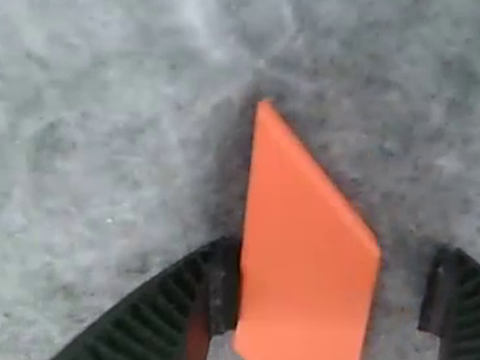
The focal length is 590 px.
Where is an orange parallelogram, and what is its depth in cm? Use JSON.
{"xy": [311, 253], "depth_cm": 11.0}
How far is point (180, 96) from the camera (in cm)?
10.4
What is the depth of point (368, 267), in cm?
11.0
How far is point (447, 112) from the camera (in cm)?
10.5
